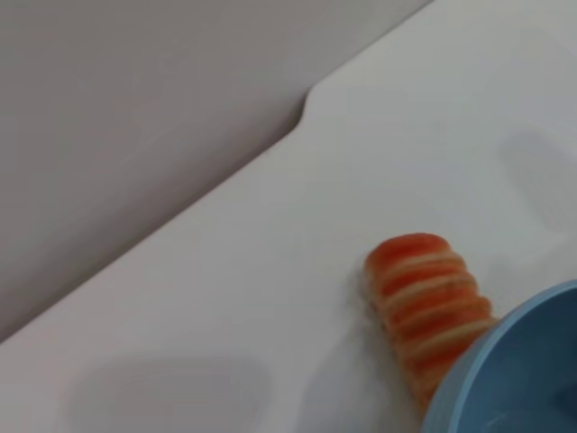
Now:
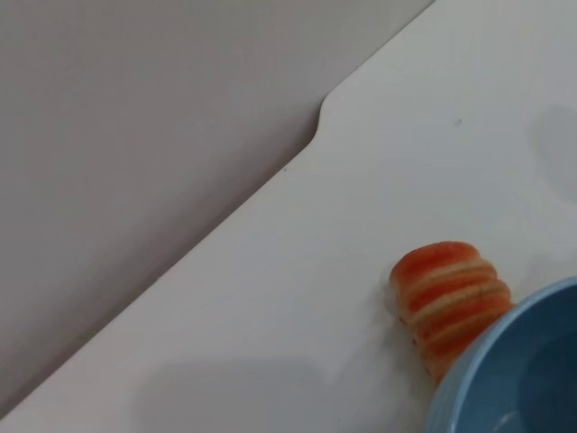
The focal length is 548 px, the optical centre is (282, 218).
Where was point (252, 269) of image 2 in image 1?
[230, 247]
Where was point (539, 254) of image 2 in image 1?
[505, 254]
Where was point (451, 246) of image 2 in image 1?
[425, 237]
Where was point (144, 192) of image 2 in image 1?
[128, 160]
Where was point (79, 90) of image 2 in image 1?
[77, 46]
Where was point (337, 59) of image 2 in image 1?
[327, 51]
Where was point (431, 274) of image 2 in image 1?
[405, 262]
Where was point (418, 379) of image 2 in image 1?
[385, 363]
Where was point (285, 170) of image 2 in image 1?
[267, 154]
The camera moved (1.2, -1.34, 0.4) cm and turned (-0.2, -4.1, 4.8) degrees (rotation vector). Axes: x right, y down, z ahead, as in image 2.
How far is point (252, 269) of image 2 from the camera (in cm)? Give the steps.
Match in image 1: (230, 247)
Lens distortion: small
Without the rotation = (230, 247) rotated by (0.2, 4.1, -4.8) degrees = (272, 248)
Shift in y = 248 - 269 = -21 px
Pixels from centre = 248 - 218 = 30 px
Depth = (focal length * move down - pixels from centre * move ahead) / shift = (548 * (-1.34) - 30 * 0.4) / (-21) = (-734.32 - 12) / (-21) = -746.32 / (-21) = 35.5 cm
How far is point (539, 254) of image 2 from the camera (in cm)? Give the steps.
Match in image 1: (505, 254)
Lens distortion: small
Without the rotation = (505, 254) rotated by (0.2, 4.1, -4.8) degrees = (554, 232)
Shift in y = 232 - 254 = -22 px
Pixels from centre = 232 - 218 = 14 px
Depth = (focal length * move down - pixels from centre * move ahead) / shift = (548 * (-1.34) - 14 * 0.4) / (-22) = (-734.32 - 5.6) / (-22) = -739.92 / (-22) = 33.6 cm
